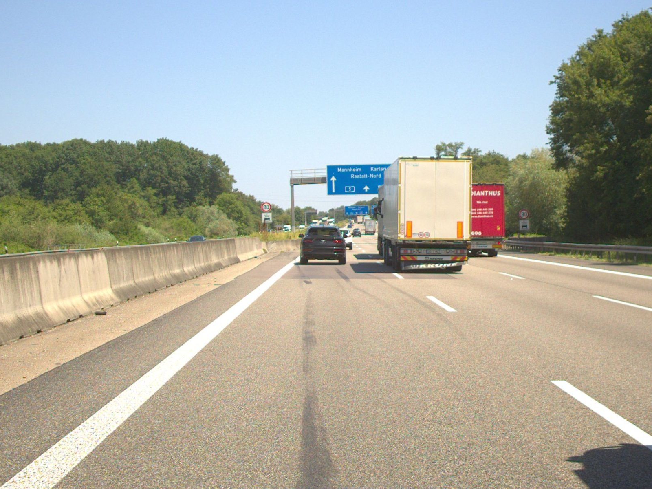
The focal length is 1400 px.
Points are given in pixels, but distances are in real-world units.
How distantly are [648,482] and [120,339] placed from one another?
12.0 meters

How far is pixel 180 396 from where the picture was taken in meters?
12.7

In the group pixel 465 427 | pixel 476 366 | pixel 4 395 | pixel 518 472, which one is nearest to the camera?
pixel 518 472

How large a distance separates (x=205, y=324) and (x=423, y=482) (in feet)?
45.4

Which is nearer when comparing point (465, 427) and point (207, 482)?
point (207, 482)

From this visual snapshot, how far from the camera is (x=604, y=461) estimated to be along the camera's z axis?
30.1 feet

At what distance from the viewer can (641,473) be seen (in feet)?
28.4

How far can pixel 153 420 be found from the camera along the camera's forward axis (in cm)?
1111

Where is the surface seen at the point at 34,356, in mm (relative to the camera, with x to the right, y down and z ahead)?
(-3518, 1348, 16914)

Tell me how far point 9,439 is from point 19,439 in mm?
122

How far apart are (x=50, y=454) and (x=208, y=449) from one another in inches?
42.2

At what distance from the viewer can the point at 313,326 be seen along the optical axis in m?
21.5

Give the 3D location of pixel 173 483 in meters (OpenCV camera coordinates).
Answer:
(-0.91, 1.42, 8.36)

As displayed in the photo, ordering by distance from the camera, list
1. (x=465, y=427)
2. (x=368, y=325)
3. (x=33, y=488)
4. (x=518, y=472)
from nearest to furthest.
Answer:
(x=33, y=488)
(x=518, y=472)
(x=465, y=427)
(x=368, y=325)

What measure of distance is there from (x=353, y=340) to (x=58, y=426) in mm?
8833

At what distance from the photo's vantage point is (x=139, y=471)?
883cm

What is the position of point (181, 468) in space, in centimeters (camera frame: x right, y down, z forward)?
(-92, 142, 895)

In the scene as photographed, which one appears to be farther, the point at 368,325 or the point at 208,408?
the point at 368,325

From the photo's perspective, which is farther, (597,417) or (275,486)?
(597,417)

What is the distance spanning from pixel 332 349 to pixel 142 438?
300 inches

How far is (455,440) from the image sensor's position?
1009 centimetres

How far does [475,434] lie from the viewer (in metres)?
10.4

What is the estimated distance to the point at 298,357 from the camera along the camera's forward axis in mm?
16535
